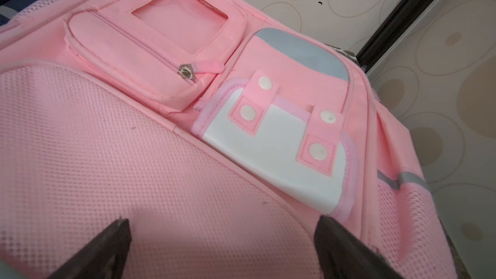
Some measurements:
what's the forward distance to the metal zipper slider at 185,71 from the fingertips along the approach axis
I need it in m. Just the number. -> 0.093
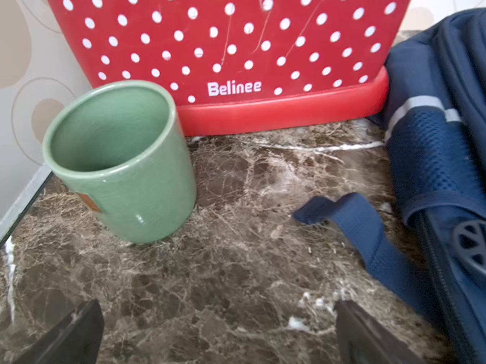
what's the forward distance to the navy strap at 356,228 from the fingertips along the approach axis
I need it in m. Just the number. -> 0.058
